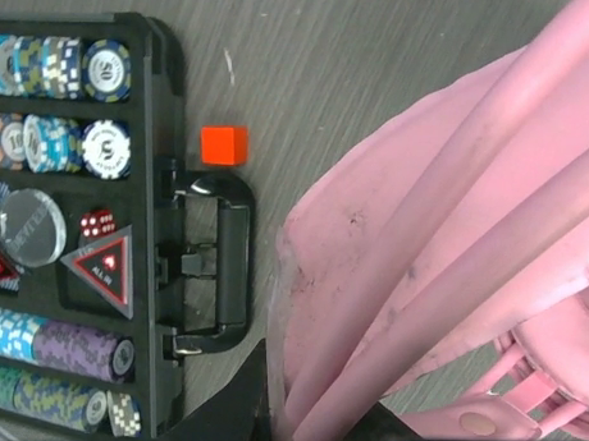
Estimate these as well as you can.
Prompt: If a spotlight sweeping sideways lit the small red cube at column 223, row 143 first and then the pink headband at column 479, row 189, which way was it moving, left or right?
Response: right

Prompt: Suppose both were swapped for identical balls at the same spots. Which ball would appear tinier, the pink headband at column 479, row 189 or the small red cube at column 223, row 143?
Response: the small red cube

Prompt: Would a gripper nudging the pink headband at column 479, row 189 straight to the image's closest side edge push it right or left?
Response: right

